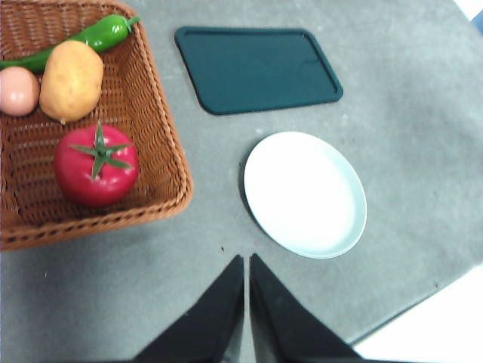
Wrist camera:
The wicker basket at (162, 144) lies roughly 283 mm from the fingertips.
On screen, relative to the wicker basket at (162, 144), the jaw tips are lower.
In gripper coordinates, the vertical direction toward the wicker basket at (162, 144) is down.
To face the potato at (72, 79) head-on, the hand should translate 179 mm left and 46 mm up.
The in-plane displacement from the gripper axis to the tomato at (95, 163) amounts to 139 mm left and 23 mm down.
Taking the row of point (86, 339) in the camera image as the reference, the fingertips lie above it.
